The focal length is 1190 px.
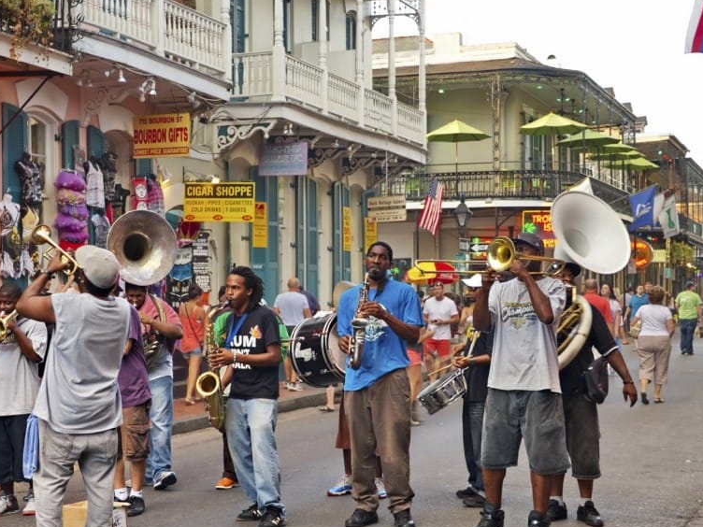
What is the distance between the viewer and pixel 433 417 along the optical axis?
48.6 feet

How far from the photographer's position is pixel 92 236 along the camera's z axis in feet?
53.2

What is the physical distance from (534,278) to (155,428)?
11.7ft

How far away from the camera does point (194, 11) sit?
1748cm

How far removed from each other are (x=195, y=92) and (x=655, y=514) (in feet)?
35.7

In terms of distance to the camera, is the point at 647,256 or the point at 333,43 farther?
the point at 647,256

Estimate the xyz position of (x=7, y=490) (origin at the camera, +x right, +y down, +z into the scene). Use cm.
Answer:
(-247, 163, 855)

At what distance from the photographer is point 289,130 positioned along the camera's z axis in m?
20.3

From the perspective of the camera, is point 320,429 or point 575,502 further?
point 320,429

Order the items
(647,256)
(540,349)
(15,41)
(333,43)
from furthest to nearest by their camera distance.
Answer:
(647,256), (333,43), (15,41), (540,349)

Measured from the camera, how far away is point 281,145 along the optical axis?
2118 centimetres

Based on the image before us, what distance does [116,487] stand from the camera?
8.28 m

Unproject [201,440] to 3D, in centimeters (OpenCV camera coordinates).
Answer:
(-162, 191, 1286)

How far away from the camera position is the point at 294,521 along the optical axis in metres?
8.03

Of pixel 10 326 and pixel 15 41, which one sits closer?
pixel 10 326

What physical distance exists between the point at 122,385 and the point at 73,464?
1857mm

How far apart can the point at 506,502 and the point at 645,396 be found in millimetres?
8507

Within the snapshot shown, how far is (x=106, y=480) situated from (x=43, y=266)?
28.6 ft

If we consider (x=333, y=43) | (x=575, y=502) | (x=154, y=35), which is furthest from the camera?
(x=333, y=43)

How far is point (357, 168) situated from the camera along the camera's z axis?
25.4 m

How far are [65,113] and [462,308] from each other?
757 cm

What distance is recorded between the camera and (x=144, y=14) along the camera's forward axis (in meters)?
16.2

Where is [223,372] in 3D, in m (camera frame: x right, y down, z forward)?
(-0.86, 0.73, 8.04)
